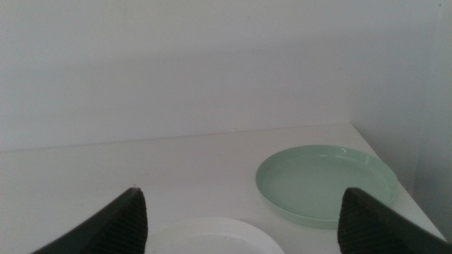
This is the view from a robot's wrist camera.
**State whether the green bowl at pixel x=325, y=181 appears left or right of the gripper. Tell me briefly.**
Right.

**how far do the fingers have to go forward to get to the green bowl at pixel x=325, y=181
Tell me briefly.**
Around 313 mm to go.

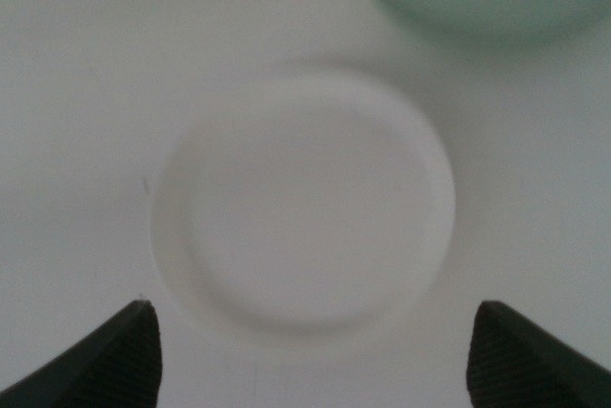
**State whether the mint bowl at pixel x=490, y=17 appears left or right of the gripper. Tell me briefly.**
Right.

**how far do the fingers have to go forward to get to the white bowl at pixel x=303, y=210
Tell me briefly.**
Around 198 mm to go.

